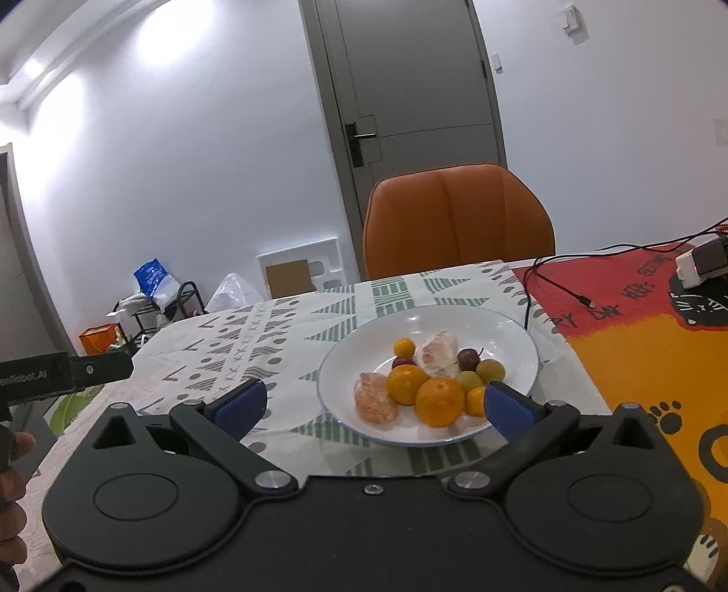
In this photo, of the orange chair at (460, 219) and point (478, 80), the one closer to the camera is the orange chair at (460, 219).
Looking at point (274, 226) and the dark cherry at (467, 359), the camera sits closer to the dark cherry at (467, 359).
The camera is separated from point (417, 98) by 1.48 meters.
The image puts the grey door at (410, 91) at a depth of 1.47 meters.
